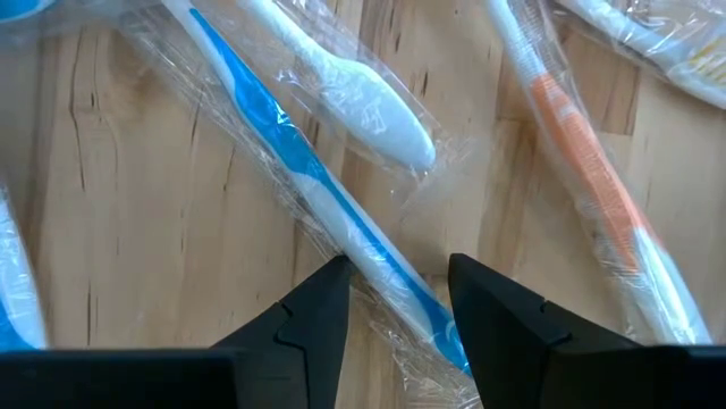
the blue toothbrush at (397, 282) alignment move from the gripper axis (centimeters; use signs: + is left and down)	[+0.3, +0.2]
